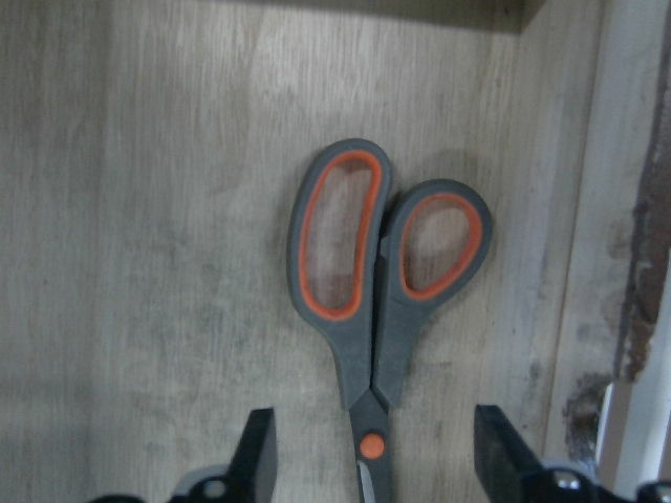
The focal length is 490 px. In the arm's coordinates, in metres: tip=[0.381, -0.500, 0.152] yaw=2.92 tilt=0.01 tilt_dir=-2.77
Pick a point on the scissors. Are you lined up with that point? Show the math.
Scissors: at (371, 332)
Spot straight below the gripper: (367, 390)
Error right in the image ≈ 0.002 m
Error up in the image ≈ 0.023 m
Image right, in the arm's axes = (cos(yaw), sin(yaw)) = (cos(2.92), sin(2.92)) = (-0.976, 0.220)
Image up, in the arm's axes = (-sin(yaw), cos(yaw)) = (-0.220, -0.976)
Move = error right × image right + error up × image up = 0.002 × (-0.976, 0.220) + 0.023 × (-0.220, -0.976) = (-0.007, -0.022) m
New position = tip + move = (0.381, -0.500) + (-0.007, -0.022) = (0.374, -0.522) m
Length of the move = √((-0.007)² + (-0.022)²) = 0.023 m
Lined up (within 0.02 m)? 0.023 ≥ 0.02, so no
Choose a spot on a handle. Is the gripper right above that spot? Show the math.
Handle: at (346, 324)
Spot straight below the gripper: (367, 390)
Error right in the image ≈ -0.009 m
Error up in the image ≈ 0.029 m
Image right, in the arm's axes = (cos(yaw), sin(yaw)) = (cos(2.92), sin(2.92)) = (-0.976, 0.220)
Image up, in the arm's axes = (-sin(yaw), cos(yaw)) = (-0.220, -0.976)
Move = error right × image right + error up × image up = -0.009 × (-0.976, 0.220) + 0.029 × (-0.220, -0.976) = (0.002, -0.030) m
New position = tip + move = (0.381, -0.500) + (0.002, -0.030) = (0.383, -0.530) m
Length of the move = √(0.002² + (-0.030)²) = 0.030 m
Lined up (within 0.02 m)? 0.030 ≥ 0.02, so no
